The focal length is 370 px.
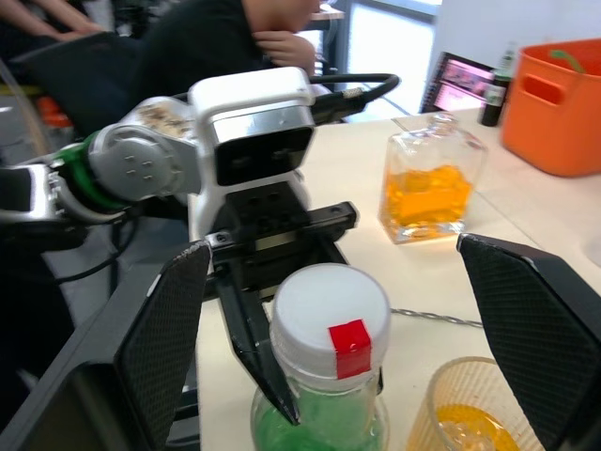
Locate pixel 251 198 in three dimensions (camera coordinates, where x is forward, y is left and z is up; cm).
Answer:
(18.0, 2.4, 1.1)

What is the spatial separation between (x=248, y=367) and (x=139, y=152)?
167mm

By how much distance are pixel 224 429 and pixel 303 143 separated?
0.22 metres

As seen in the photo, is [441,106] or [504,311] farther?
[441,106]

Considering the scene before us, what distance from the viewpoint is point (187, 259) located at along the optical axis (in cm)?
8.6

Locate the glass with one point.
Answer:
[465, 409]

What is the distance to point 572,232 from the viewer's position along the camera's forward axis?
0.45 meters

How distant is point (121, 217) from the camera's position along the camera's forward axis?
12.14 inches

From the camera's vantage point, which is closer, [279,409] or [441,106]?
[279,409]

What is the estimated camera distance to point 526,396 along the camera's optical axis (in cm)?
7.5

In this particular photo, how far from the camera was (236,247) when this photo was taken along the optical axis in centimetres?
16.5

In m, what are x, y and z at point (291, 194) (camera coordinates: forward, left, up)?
(0.185, 0.005, 0.013)

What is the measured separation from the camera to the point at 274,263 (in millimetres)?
181

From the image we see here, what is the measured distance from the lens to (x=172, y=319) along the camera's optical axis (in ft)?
0.24

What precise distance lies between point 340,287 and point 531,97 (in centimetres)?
57.9

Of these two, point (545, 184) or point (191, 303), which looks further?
point (545, 184)

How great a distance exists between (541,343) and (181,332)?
72 millimetres

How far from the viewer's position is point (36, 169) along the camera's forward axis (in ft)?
0.90
